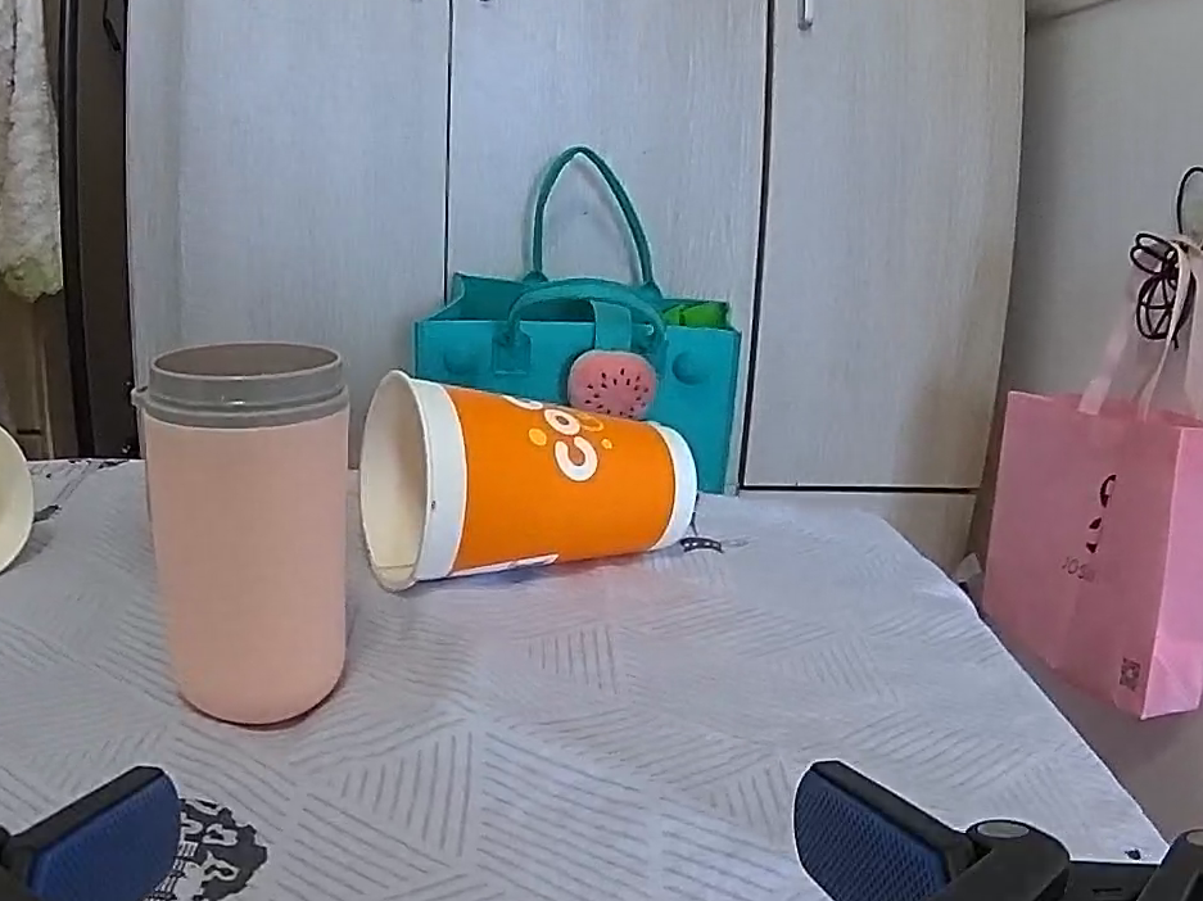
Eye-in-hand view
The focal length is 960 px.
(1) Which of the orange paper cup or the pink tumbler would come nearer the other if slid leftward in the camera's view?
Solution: the orange paper cup
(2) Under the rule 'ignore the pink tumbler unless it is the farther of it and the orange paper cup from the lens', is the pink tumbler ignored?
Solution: yes
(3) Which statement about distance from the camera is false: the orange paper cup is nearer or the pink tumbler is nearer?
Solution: the orange paper cup is nearer
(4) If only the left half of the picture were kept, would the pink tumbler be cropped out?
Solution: no
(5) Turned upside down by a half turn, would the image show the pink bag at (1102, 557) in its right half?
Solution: no
